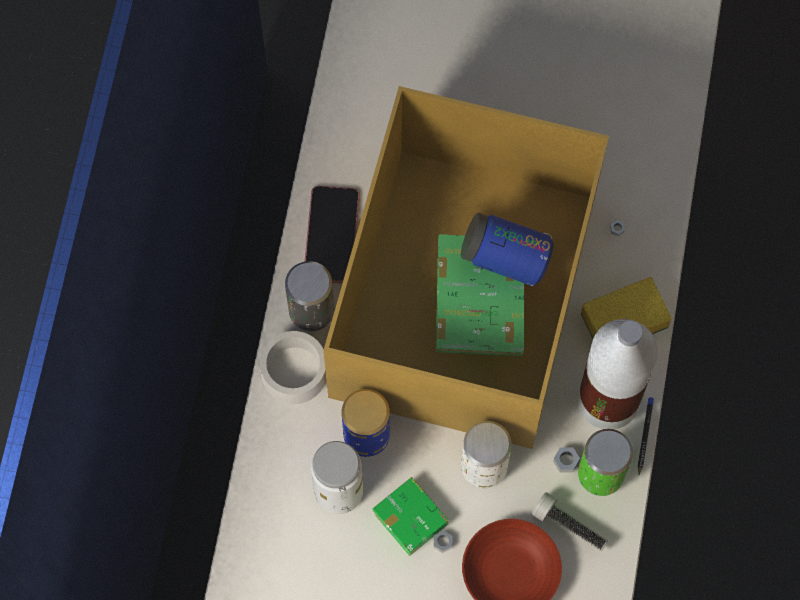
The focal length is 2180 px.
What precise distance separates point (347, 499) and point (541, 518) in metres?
0.274

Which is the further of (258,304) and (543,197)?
(258,304)

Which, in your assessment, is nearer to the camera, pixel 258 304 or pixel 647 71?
pixel 647 71

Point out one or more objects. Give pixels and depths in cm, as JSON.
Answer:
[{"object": "nut", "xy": [566, 452], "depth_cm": 307.4}, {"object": "bolt", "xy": [570, 523], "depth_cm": 302.7}]

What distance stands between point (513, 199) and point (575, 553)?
1.758ft

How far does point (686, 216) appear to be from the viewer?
3204 mm

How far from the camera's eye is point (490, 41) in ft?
10.817

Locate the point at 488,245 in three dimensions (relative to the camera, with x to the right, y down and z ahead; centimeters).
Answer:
(12.3, -7.6, 301.8)

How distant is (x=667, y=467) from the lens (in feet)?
12.730

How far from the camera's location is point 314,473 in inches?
115.03

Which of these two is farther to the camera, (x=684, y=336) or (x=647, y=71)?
(x=684, y=336)

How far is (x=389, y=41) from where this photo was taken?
3.297 meters

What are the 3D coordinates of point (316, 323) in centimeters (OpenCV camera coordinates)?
(-11.9, 3.4, 311.0)

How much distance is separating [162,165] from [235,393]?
2.694ft

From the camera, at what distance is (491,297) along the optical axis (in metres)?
3.058

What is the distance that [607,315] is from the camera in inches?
122.54

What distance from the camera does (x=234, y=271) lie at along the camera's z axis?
13.127 feet

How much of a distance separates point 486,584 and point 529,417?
25.2 centimetres
